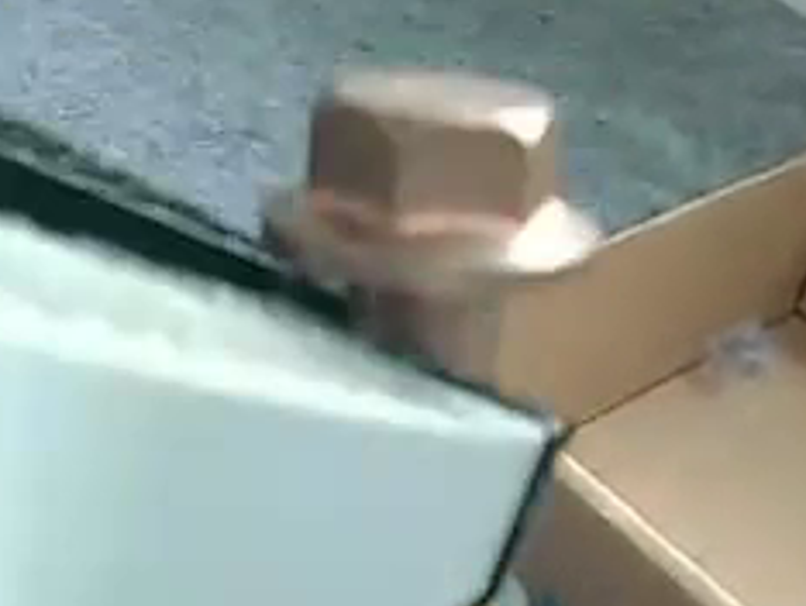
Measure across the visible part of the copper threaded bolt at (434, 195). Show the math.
Physical size ~ 1.9 cm
Edge pixels: (317, 102), (538, 278)
Size in pixels = sqrt((538 - 317)**2 + (278 - 102)**2) = 283 px
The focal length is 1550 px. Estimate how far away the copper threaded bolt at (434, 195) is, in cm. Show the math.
Distance from the camera = focal length * physical size / size in pixels = 1550 * 1.9 / 283 = 10.4 cm
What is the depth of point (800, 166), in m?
0.330
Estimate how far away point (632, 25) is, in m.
0.484
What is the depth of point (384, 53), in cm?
43.6
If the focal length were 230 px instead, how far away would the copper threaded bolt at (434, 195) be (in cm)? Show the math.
Distance from the camera = focal length * physical size / size in pixels = 230 * 1.9 / 283 = 1.5 cm
